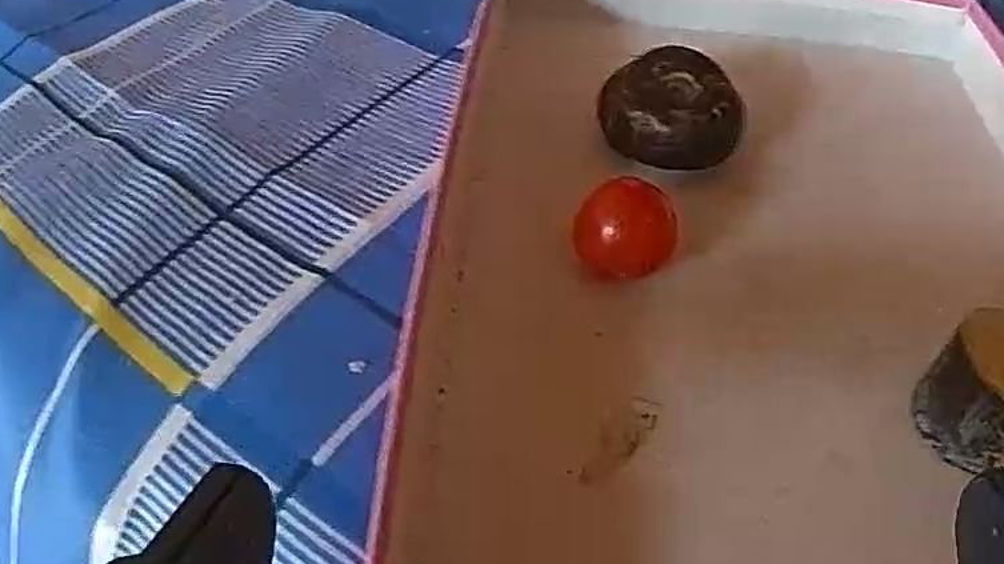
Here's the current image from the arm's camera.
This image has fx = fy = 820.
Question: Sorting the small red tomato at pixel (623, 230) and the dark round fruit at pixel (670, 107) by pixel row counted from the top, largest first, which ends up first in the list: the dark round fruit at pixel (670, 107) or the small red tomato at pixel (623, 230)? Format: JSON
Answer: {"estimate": "the small red tomato"}

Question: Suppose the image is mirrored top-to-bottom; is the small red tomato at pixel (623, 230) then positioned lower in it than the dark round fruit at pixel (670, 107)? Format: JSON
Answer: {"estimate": "no"}

